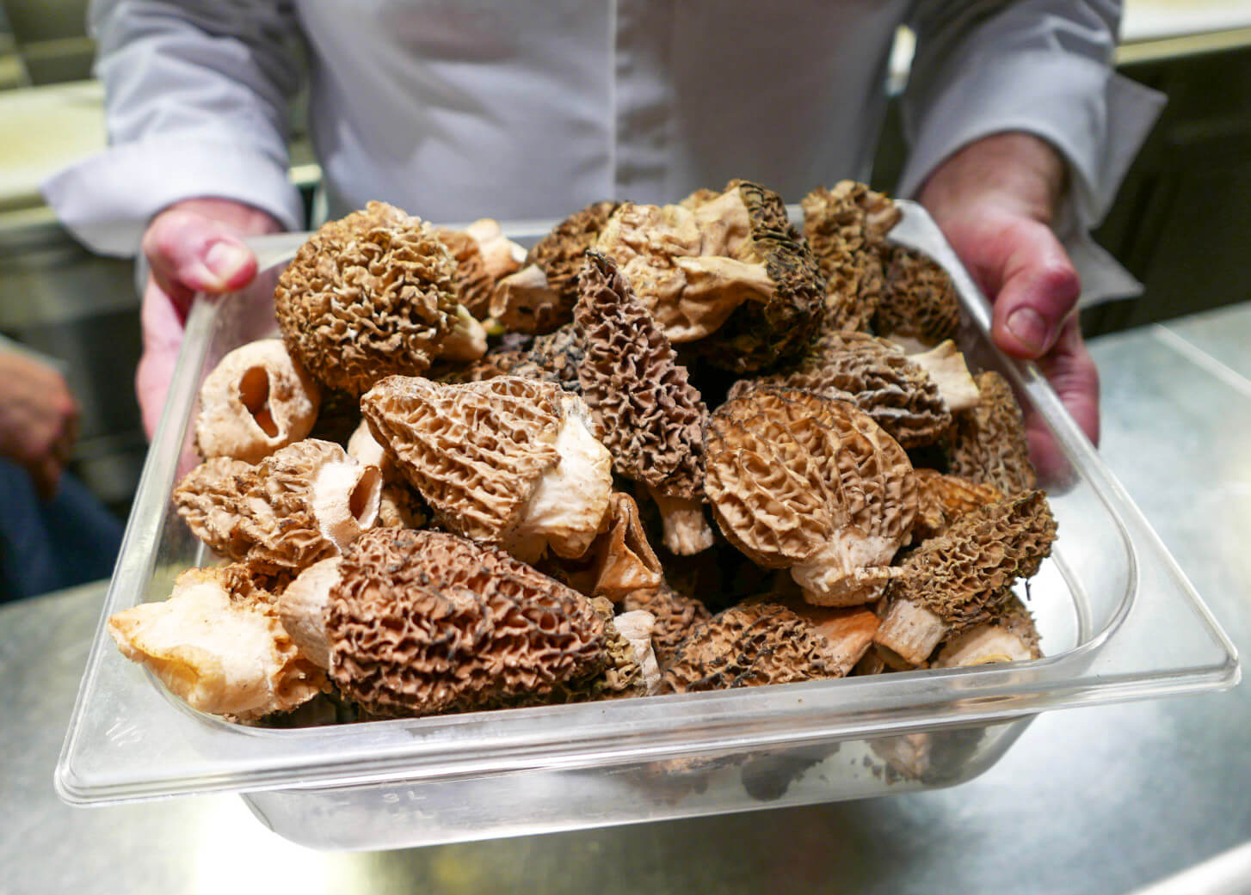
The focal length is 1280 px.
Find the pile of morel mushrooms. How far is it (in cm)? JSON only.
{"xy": [597, 473], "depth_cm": 36.1}
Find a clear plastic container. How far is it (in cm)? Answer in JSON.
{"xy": [661, 737], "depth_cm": 33.4}
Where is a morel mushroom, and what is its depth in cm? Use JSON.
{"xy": [642, 401], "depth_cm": 38.4}
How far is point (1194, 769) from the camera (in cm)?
47.7
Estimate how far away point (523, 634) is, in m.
0.334
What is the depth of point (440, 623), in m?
0.329
